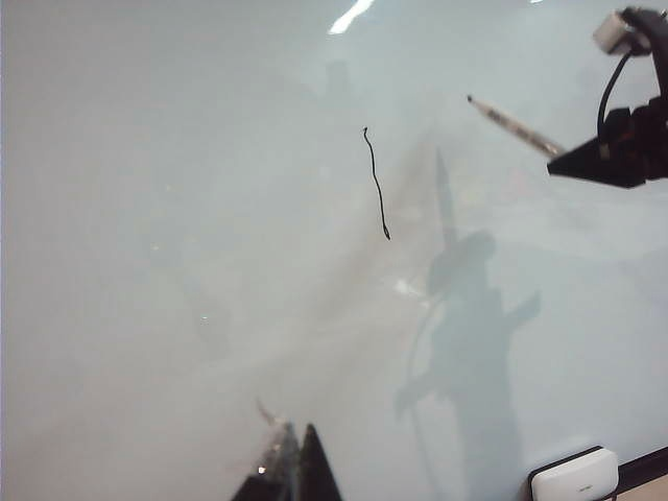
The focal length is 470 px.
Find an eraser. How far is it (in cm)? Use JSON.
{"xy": [573, 475], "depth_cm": 63.8}
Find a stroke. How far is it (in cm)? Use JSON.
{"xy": [375, 184], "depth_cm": 53.6}
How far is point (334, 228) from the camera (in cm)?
53.1
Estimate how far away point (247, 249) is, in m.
0.510
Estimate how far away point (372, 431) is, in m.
0.580
